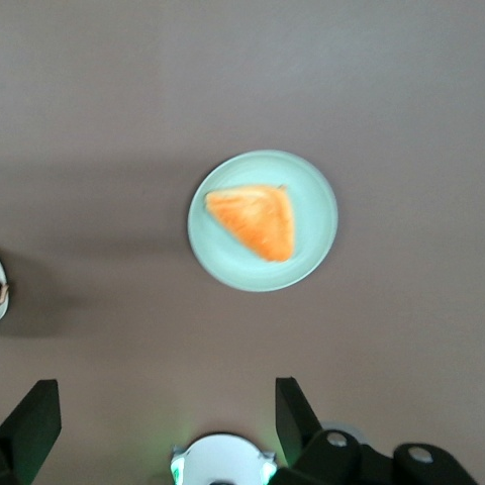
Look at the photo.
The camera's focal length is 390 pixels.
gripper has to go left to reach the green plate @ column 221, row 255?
no
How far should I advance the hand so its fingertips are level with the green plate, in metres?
0.407
